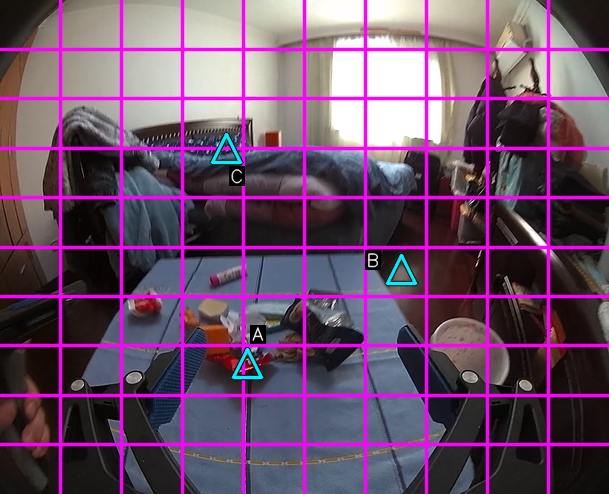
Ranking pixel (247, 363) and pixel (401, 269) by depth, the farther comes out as pixel (401, 269).
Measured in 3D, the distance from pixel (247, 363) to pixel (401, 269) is 1426 mm.
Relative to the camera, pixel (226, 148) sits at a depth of 2131 mm.
